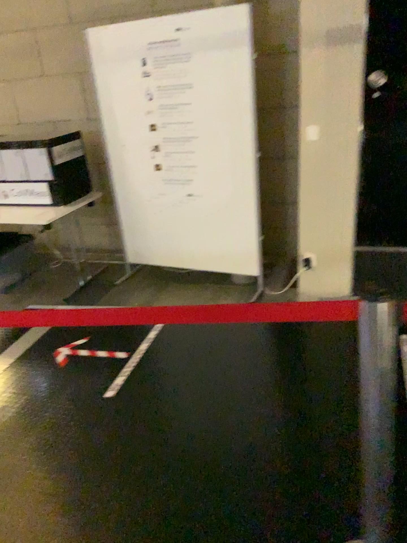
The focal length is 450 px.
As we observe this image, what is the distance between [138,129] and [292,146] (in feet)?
3.94

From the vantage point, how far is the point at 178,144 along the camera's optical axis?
3.21 meters

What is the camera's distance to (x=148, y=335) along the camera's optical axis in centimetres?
285

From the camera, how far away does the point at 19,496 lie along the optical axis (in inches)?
71.7

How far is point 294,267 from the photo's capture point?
2986 millimetres

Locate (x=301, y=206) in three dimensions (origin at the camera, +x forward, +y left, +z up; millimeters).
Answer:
(2791, -613, 372)

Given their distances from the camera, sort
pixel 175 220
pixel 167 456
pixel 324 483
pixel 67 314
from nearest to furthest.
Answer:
pixel 67 314
pixel 324 483
pixel 167 456
pixel 175 220

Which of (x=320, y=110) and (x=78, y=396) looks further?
(x=320, y=110)

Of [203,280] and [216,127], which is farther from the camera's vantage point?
[203,280]

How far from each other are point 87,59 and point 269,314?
11.2 feet

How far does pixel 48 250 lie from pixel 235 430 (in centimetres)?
327

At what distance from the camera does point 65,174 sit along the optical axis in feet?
12.5

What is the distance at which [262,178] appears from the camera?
383 centimetres

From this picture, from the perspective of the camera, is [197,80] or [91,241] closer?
[197,80]

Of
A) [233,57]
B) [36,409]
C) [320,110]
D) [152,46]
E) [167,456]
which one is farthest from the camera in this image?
[152,46]

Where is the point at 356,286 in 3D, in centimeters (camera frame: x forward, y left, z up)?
(291, -100, -13)

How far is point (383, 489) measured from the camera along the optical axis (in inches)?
61.5

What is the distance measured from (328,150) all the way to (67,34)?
2.58 metres

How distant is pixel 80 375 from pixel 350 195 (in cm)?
191

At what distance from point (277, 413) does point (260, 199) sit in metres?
2.21

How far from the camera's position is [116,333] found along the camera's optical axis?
2.95m

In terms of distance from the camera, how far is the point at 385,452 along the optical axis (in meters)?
1.53

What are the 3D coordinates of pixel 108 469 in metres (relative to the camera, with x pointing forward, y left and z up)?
(1.90, 0.40, -0.86)
